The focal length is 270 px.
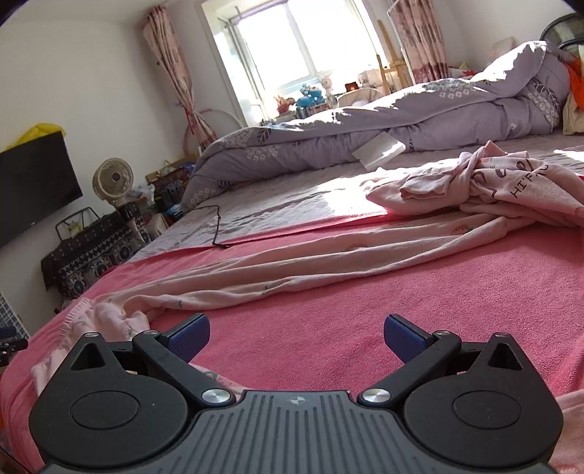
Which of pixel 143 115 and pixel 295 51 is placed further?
pixel 295 51

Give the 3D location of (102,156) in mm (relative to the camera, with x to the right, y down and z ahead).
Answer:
(-1479, -724, 1592)

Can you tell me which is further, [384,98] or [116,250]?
[116,250]

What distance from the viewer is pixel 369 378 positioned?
0.544ft

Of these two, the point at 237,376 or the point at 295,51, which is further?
the point at 295,51

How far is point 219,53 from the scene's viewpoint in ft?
6.631

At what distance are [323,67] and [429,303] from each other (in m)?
3.075

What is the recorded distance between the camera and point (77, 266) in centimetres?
113.8

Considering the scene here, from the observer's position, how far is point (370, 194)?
41.2 centimetres

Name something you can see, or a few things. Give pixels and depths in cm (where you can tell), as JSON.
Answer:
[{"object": "pink terry blanket", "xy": [420, 299], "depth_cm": 22.1}, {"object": "rumpled lavender patterned duvet", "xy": [420, 120], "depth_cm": 74.7}, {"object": "beige round fan", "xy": [112, 179], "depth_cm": 129.1}, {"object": "thin black cable", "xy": [221, 245]}, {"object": "black wall-mounted television", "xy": [33, 186]}, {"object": "bright window", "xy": [303, 47]}]

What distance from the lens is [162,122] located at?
2275 mm

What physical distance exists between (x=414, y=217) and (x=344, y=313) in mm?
216

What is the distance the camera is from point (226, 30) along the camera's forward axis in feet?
7.483

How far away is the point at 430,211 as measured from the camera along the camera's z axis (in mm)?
351

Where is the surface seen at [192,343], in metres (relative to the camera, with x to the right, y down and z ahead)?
(-0.045, 0.040, 0.108)

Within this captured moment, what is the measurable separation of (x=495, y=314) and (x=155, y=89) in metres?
3.092

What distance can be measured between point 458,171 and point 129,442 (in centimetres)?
42.2

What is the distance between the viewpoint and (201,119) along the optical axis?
2.298 m
